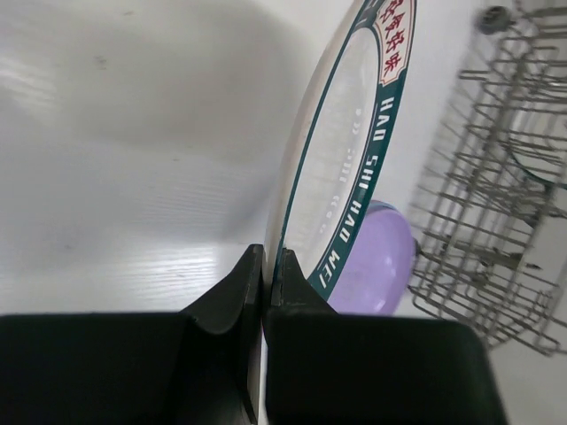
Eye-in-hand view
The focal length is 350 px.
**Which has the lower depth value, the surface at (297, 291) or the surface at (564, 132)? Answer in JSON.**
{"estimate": "surface at (297, 291)"}

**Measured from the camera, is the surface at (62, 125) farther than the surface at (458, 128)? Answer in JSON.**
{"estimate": false}

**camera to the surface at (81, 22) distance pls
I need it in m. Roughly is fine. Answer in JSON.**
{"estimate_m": 0.19}

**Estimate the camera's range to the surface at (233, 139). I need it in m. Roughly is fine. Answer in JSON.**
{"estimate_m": 0.28}

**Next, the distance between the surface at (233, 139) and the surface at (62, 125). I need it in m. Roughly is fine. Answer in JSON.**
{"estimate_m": 0.12}

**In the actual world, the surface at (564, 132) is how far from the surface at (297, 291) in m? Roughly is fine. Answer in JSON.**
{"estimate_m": 0.79}

